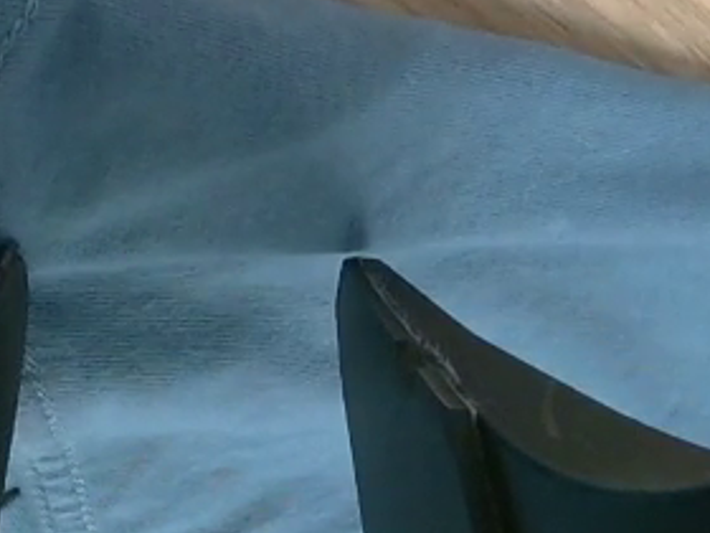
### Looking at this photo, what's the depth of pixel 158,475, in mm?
Estimated at 192 mm.

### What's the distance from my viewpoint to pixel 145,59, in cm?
Estimated at 13.2 cm.

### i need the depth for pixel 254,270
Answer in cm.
Looks like 16.6 cm.

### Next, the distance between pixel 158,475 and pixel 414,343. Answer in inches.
Somewhere around 3.9 in.

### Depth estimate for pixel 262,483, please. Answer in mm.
Pixel 262,483 sits about 205 mm away.

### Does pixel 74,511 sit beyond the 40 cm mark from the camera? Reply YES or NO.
NO

